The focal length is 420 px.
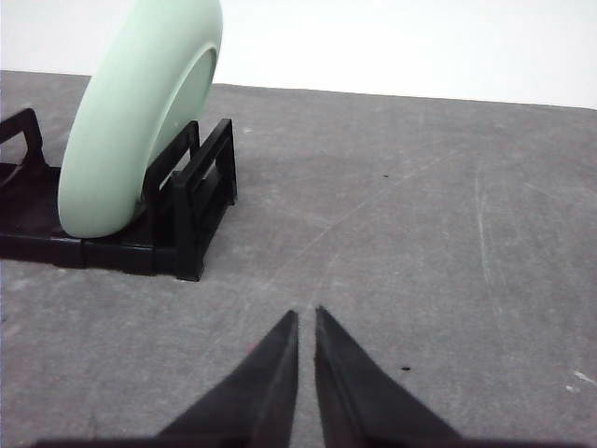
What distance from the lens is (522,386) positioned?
9.38 inches

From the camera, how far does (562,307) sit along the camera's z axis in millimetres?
292

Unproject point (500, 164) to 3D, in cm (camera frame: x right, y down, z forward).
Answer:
(22.0, -6.6, 48.1)

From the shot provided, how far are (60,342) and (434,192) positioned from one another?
33.6 cm

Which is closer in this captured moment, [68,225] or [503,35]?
[68,225]

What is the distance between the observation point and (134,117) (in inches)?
8.61

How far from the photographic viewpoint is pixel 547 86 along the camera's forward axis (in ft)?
2.143

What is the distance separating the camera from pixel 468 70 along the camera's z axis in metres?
0.650

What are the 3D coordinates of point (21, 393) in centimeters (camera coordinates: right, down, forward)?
(-15.0, 9.0, 22.2)

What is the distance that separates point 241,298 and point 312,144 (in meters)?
0.270

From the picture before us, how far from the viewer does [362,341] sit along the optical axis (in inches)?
10.25

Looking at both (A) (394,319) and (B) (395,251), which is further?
(B) (395,251)

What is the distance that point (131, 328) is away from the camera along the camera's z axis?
261 mm

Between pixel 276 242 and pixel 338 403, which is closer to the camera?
pixel 338 403

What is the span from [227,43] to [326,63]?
15.6 cm

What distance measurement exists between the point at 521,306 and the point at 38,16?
2.532 ft

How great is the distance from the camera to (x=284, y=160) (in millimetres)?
467

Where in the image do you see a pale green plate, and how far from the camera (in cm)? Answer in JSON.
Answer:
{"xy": [141, 112], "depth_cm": 22.1}
